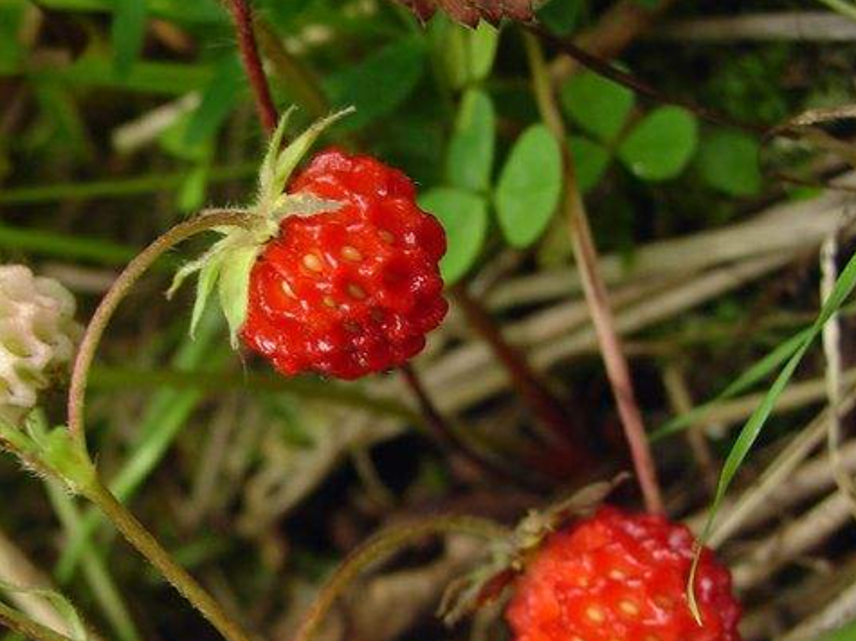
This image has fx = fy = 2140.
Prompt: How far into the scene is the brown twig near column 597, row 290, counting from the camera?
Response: 15 centimeters

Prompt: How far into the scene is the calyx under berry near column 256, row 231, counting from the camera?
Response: 13 centimeters

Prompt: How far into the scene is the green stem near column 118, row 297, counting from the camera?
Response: 12 centimeters

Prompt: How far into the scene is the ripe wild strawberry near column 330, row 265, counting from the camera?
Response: 12 centimeters

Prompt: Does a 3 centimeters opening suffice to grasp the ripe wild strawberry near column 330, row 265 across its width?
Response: Yes

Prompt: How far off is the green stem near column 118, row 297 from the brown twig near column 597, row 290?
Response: 5 centimeters

